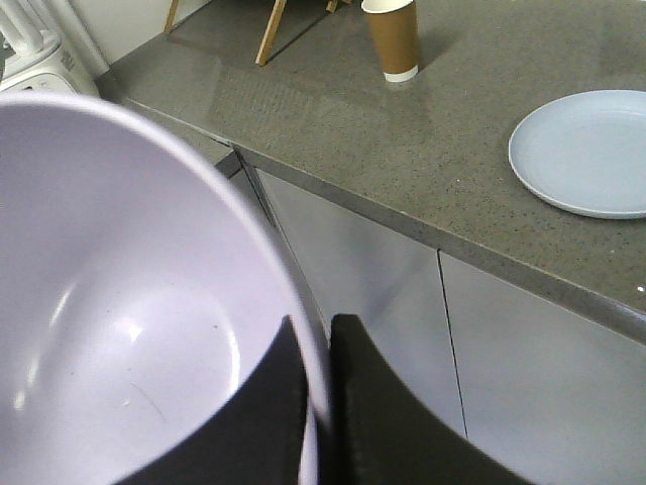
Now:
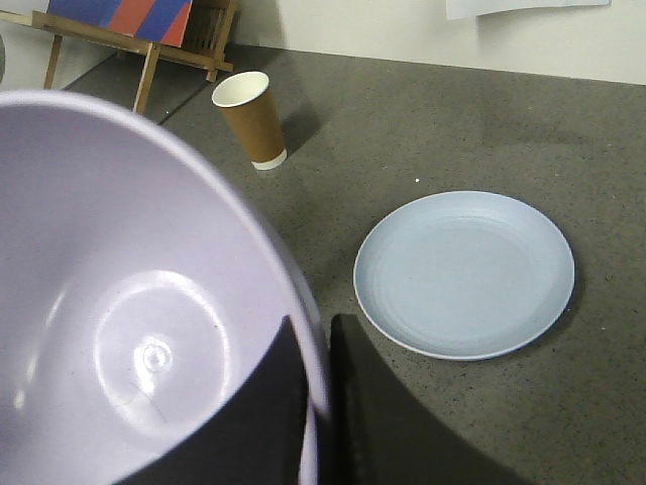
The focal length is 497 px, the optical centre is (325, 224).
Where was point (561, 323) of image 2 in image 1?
out of view
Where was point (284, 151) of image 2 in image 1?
[416, 64]
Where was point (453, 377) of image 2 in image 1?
[610, 235]
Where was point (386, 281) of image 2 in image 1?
[536, 164]
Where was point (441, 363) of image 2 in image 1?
[597, 225]
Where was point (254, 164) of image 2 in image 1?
[387, 76]
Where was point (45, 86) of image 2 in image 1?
[169, 14]
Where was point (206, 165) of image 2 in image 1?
moved
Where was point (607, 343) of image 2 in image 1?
out of view
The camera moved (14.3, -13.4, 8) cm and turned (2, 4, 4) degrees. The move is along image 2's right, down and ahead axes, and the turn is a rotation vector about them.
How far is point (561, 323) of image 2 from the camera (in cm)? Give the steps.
In image 1: out of view, so can't triangulate
Depth by eye ≈ 48.1 cm
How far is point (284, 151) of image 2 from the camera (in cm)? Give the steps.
In image 1: (416, 64)
Lens distortion: small
Corrected for the turn = (416, 64) rotated by (-2, -4, -4) degrees = (369, 80)
Shift in x = 369 − 284 = 85 px
Pixels from centre = 369 − 325 = 44 px
Depth = (focal length × move right − pixels from centre × move ahead) ÷ shift = (497 × 14.3 − 44 × 8) ÷ 85 = (7107.1 − 352) ÷ 85 = 6755.1 ÷ 85 = 79.5 cm
